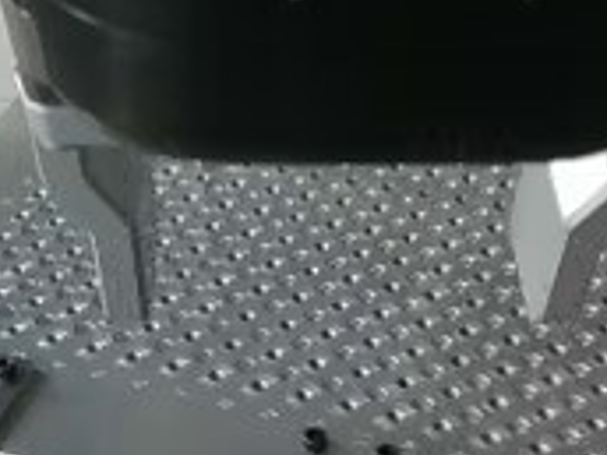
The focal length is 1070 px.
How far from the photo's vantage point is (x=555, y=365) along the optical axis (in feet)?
1.558

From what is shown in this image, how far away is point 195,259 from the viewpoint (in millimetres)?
532

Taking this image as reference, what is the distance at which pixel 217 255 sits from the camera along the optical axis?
535mm

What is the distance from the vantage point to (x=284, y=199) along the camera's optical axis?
22.50 inches

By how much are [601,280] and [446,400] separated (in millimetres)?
112

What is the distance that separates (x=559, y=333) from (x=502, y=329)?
2.5 cm

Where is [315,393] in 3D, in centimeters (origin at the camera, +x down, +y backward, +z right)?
(7.2, -46.2, 0.5)

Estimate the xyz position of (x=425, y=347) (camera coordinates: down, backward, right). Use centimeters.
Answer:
(5.4, -48.4, 5.5)

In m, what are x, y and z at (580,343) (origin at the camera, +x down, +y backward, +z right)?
(0.053, -0.491, 0.126)

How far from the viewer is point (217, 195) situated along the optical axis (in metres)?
0.575

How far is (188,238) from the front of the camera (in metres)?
0.546

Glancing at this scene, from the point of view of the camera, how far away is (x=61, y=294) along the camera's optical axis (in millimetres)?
513

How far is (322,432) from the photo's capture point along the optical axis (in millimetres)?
437

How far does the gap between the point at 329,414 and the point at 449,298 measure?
94 mm

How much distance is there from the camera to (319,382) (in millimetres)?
467

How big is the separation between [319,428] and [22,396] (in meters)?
0.129
